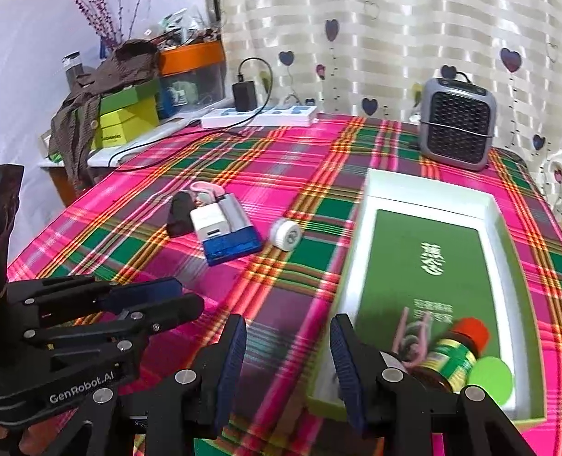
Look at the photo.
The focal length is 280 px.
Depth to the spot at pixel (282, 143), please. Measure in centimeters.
Approx. 46.5 cm.
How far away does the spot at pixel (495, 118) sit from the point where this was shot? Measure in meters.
Approx. 0.300 m.
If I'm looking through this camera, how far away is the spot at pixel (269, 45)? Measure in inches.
Approx. 26.6 in.
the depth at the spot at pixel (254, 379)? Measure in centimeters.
Approx. 16.4 cm.
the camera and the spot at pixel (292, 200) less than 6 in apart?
No.
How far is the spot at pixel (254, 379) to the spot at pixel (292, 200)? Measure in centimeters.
Approx. 20.9 cm.
